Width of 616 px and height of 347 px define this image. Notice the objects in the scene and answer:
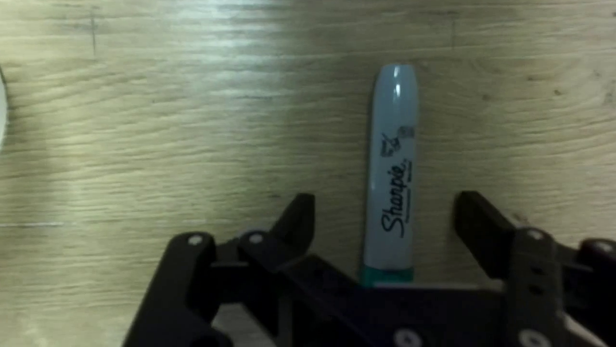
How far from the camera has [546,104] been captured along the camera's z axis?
16.7 centimetres

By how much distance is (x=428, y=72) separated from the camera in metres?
0.161

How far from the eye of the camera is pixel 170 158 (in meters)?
0.153

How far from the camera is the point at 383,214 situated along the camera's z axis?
0.154 metres

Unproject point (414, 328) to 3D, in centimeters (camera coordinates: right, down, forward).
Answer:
(2.1, 3.1, 7.1)

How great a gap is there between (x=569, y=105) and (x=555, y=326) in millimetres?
137

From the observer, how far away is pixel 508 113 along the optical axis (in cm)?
16.6

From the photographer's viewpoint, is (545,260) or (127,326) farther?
(127,326)

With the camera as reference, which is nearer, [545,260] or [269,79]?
[545,260]

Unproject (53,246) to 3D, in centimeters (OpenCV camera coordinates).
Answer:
(-11.0, 3.1, 15.1)

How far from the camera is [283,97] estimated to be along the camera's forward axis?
0.509ft

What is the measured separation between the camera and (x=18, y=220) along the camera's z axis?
149mm

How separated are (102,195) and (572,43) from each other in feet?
0.734

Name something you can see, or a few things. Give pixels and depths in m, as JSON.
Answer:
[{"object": "marker", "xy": [392, 192], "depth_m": 0.152}]

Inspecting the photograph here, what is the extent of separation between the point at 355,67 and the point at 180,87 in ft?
0.251

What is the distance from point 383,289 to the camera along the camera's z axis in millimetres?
93

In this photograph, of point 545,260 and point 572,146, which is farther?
point 572,146

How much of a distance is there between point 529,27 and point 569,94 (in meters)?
0.037
